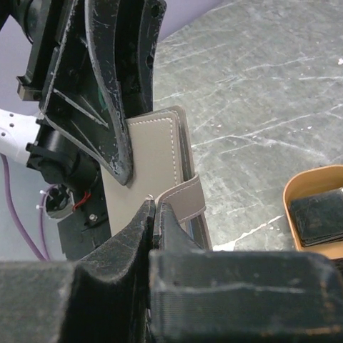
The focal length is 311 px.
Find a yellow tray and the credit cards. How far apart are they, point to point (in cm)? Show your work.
Yellow tray: at (289, 191), depth ≈ 40.2 cm
Credit cards: at (334, 215), depth ≈ 37.5 cm
Gap in the image plane ≈ 5.2 cm
Depth gap = 40.2 − 37.5 = 2.7 cm
Total distance = √(gap in the image plane² + depth gap²) = √(5.2² + 2.7²) = 5.9 cm
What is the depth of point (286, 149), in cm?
46.8
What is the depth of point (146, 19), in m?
0.203
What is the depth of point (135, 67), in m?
0.209
